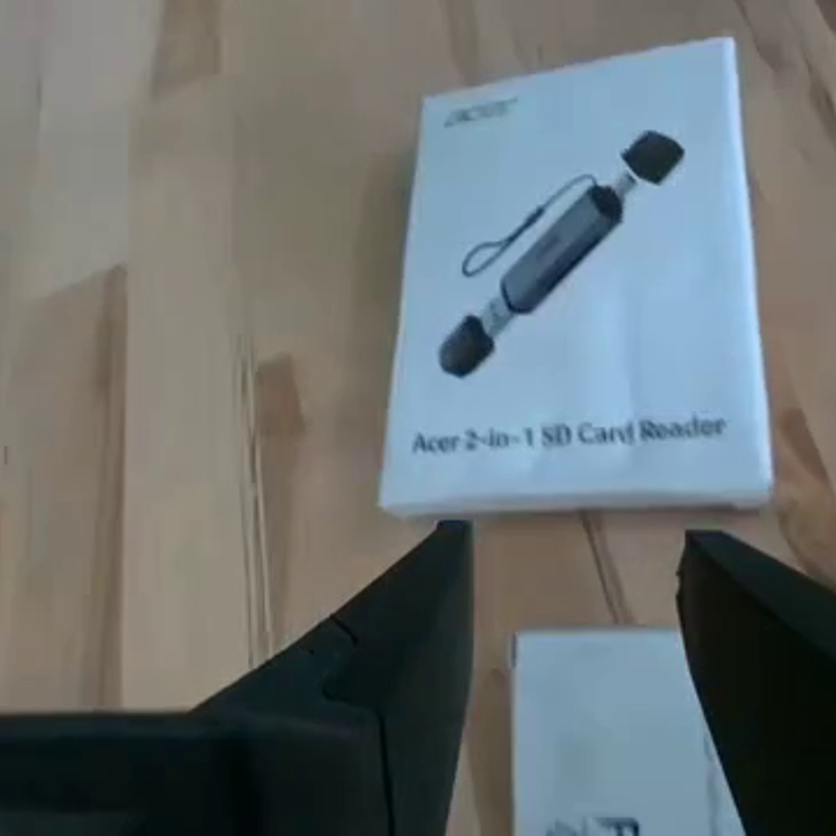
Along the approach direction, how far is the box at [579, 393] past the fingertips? 5.7 cm
